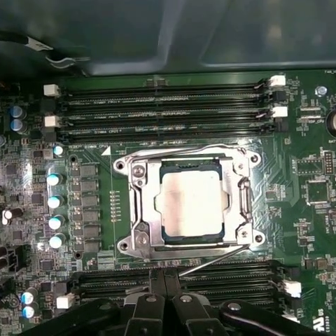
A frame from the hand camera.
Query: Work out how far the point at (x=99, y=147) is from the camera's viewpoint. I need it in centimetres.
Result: about 19.1 centimetres
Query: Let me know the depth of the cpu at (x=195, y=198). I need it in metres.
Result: about 0.189 metres
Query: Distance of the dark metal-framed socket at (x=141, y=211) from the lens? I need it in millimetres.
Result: about 188 millimetres
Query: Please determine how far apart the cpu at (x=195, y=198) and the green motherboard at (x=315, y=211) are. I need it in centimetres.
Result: about 9.0 centimetres
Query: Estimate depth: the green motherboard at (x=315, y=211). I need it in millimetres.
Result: about 207 millimetres
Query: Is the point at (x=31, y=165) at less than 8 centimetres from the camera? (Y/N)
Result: N
